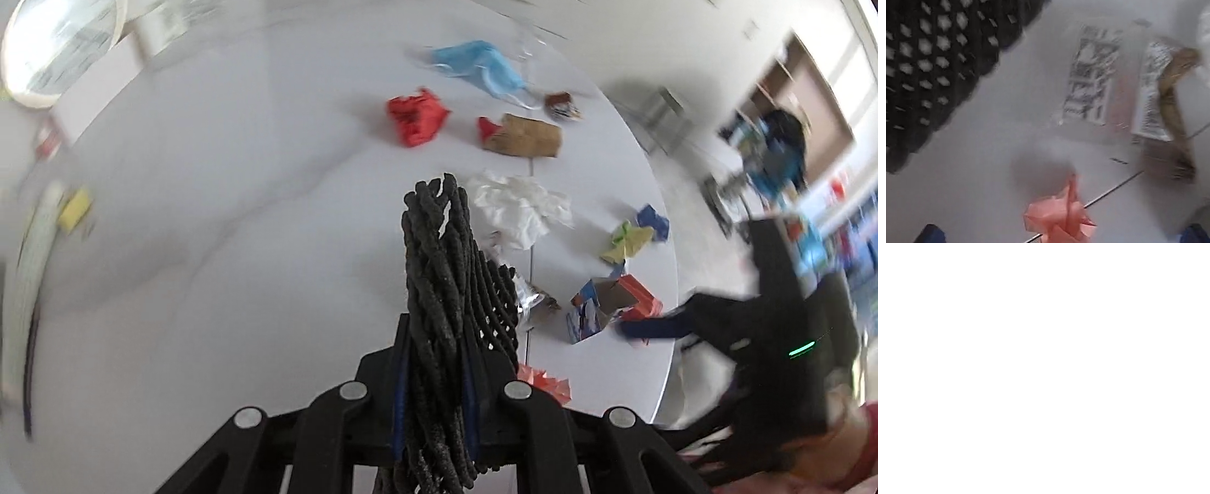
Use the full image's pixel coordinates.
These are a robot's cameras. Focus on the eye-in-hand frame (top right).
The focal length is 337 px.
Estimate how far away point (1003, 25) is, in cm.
13.5
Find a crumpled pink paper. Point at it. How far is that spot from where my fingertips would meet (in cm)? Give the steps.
Where the fingertips would meet: at (1064, 233), depth ≈ 12.9 cm
Crumpled pink paper: at (1064, 222), depth ≈ 18.9 cm
Ahead = object depth − fingertip depth = 18.9 − 12.9 = 6.0 cm
Right of the fingertips ≈ 0.0 cm
Down from the fingertips ≈ 1.1 cm
Straight-line distance = √(ahead² + right² + down²) = √(6.0² + 0.0² + 1.1²) = 6.1 cm
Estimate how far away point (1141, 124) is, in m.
0.188
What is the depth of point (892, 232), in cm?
22.3
